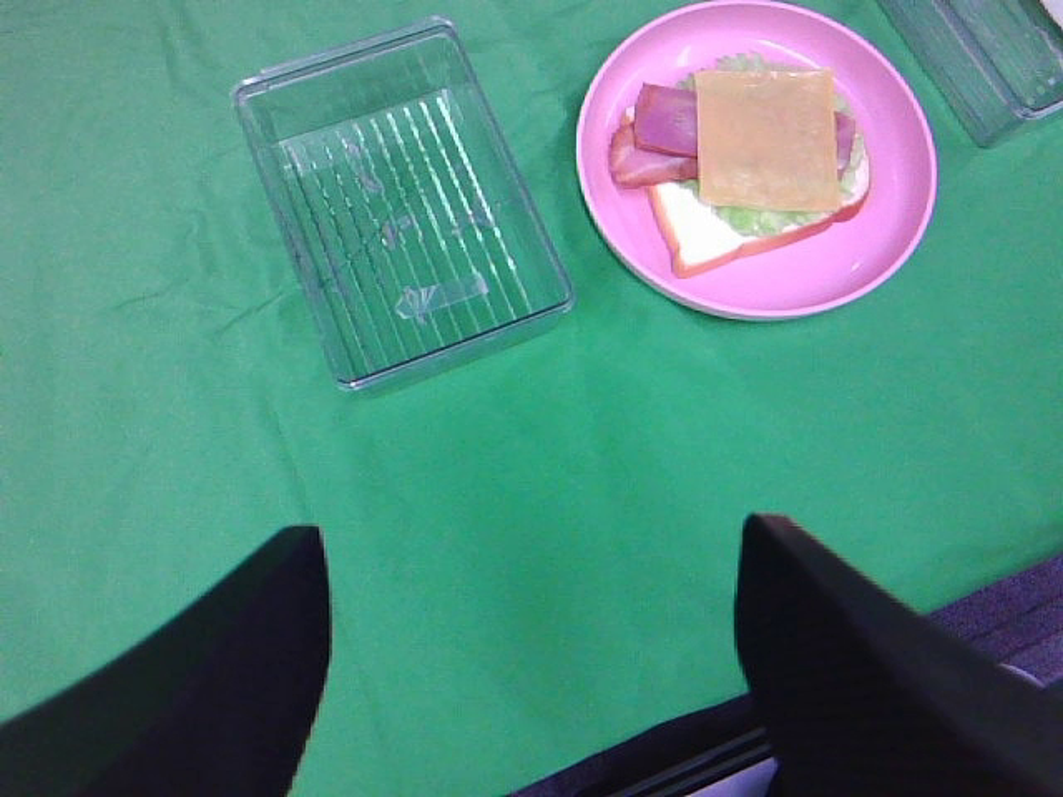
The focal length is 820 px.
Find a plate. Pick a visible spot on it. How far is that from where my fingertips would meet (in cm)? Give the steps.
Where the fingertips would meet: at (527, 577), depth ≈ 12.1 cm
Plate: at (827, 269), depth ≈ 48.8 cm
Forward = object depth - fingertip depth = 48.8 - 12.1 = 36.7 cm
Right of the fingertips ≈ 17.8 cm
Down from the fingertips ≈ -8.6 cm
Total distance = sqrt(forward^2 + right^2 + down^2) = sqrt(36.7^2 + 17.8^2 + (-8.6)^2) = 41.7 cm
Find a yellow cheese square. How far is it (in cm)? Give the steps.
Position in the image: (766, 123)
Opposite edges: (698, 140), (836, 140)
Span in the image = 836 - 698 = 138 px
Physical span ≈ 8.1 cm
Distance from the camera = focal length * physical span / span in the image = 820 * 8.1 / 138 = 48.1 cm
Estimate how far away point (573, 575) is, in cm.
43.9
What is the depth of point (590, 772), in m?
0.415
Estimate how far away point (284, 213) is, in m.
0.460
